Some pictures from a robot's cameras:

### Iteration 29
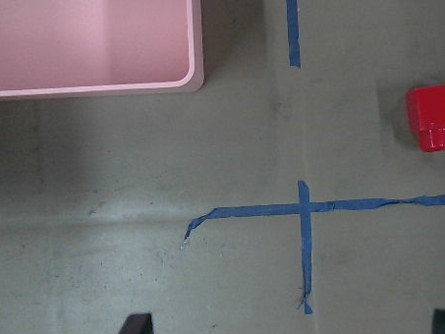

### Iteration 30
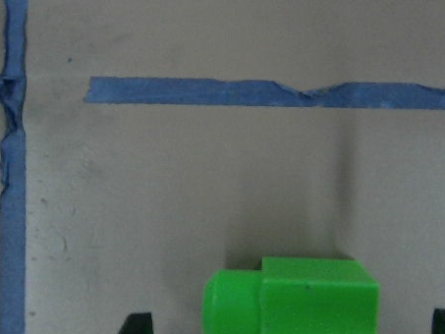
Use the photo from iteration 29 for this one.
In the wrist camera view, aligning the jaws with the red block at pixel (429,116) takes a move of 0.138 metres to the right and 0.066 metres up.
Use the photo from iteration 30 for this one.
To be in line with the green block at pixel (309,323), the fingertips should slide 0.005 metres to the right.
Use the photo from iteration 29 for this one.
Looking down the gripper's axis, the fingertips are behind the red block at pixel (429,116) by 0.246 metres.
